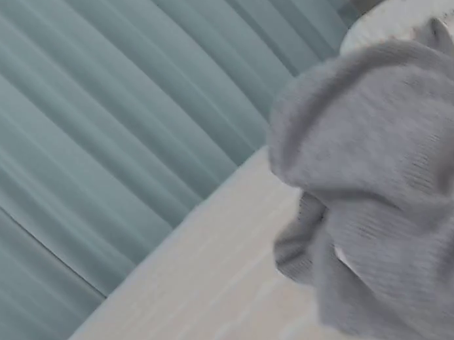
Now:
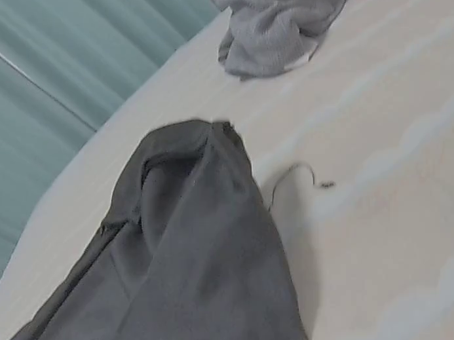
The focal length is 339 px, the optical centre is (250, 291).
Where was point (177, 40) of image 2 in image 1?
[192, 199]
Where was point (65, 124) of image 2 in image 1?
[72, 286]
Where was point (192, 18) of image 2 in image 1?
[208, 177]
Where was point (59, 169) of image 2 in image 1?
[67, 331]
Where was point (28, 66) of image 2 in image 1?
[35, 222]
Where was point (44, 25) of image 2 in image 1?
[51, 180]
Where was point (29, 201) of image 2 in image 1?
out of view
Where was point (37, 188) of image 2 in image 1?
out of view
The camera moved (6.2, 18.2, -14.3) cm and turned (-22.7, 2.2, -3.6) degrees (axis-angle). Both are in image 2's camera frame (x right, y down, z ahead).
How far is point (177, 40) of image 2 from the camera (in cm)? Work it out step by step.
Match in image 1: (192, 199)
Lens distortion: too large to triangulate
Depth by eye ≈ 122.1 cm
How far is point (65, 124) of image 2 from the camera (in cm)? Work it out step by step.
Match in image 1: (72, 286)
Lens distortion: too large to triangulate
Depth by eye ≈ 140.7 cm
